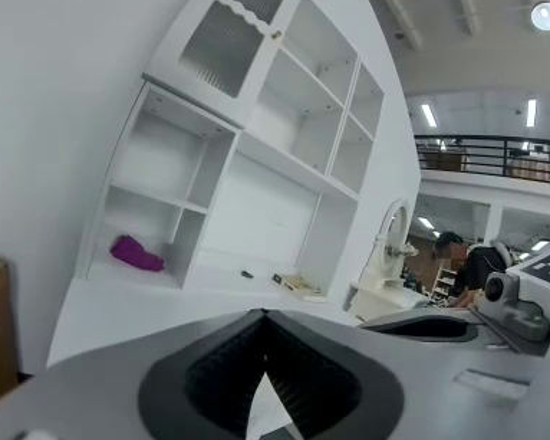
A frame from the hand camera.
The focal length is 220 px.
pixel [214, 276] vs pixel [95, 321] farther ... pixel [214, 276]
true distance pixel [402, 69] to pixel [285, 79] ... 5083 millimetres
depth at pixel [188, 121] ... 576 millimetres
